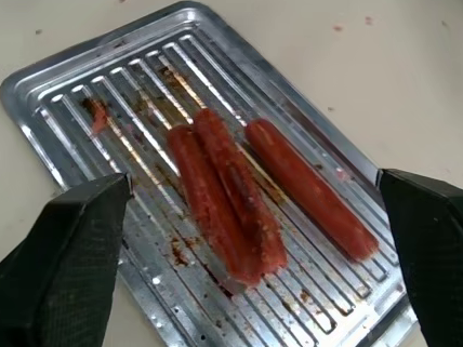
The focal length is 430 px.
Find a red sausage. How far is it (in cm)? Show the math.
Pixel: (211, 209)
Opposite edges: (169, 130), (253, 284)
Apparent size = √((253 − 169)² + (284 − 130)²) = 175 px
Real size ≈ 9.2 cm
Depth = focal length × real size / apparent size = 430 × 9.2 / 175 = 22.6 cm
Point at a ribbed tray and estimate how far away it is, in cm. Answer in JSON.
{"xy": [278, 344], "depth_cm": 19.0}
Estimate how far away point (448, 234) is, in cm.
7.1
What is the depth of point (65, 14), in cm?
27.5
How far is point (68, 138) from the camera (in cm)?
22.7
